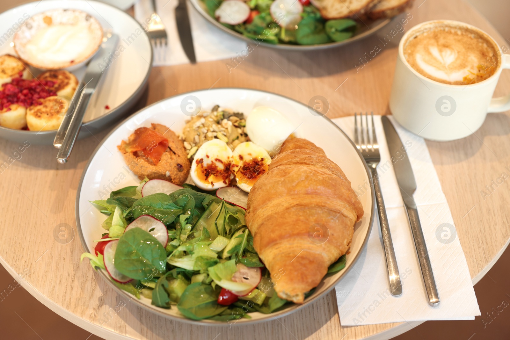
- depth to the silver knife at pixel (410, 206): 43.6 centimeters
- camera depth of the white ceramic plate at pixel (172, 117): 48.8 centimeters
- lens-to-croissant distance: 37.0 centimeters
